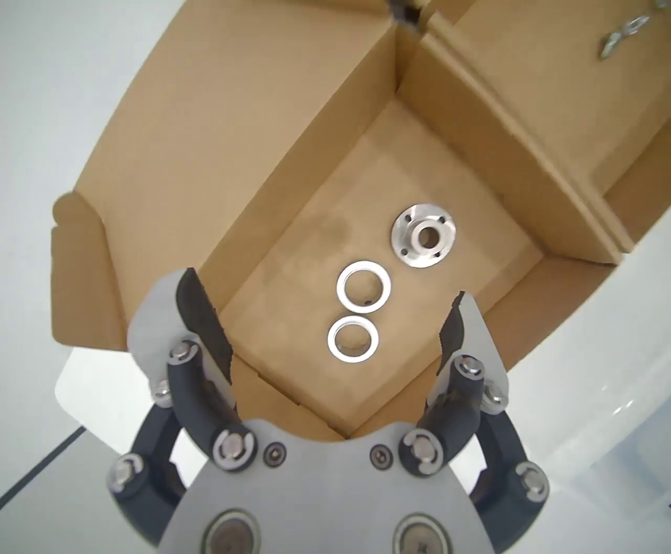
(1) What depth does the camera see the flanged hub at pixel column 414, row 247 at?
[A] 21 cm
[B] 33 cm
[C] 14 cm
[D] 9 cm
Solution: [A]
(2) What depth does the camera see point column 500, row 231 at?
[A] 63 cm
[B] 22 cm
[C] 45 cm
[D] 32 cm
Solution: [B]
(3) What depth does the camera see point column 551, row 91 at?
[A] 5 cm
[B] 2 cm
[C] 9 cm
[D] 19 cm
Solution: [D]
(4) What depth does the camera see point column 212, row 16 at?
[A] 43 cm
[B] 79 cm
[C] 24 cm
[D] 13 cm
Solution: [C]
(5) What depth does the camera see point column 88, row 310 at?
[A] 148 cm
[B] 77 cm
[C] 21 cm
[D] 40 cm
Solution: [C]
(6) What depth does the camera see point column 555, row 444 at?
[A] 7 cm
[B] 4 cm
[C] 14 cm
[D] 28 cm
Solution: [D]
